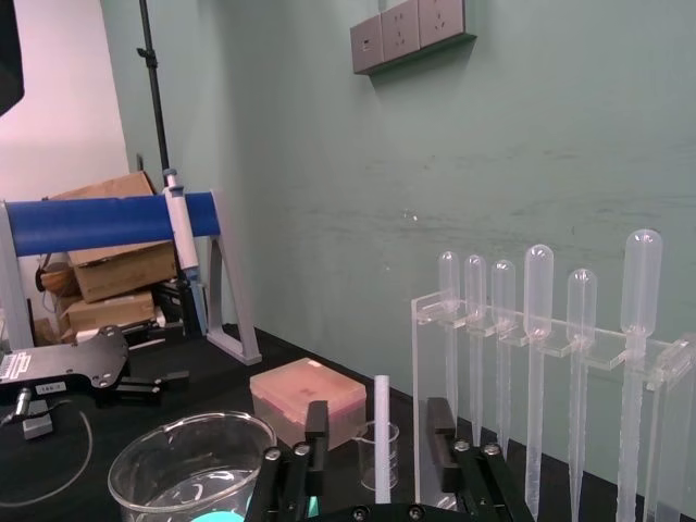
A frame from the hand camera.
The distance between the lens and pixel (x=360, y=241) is 977mm.
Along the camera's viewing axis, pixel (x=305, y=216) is 1131mm out.
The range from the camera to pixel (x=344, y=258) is 1034mm.
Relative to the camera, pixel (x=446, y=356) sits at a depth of 310mm.
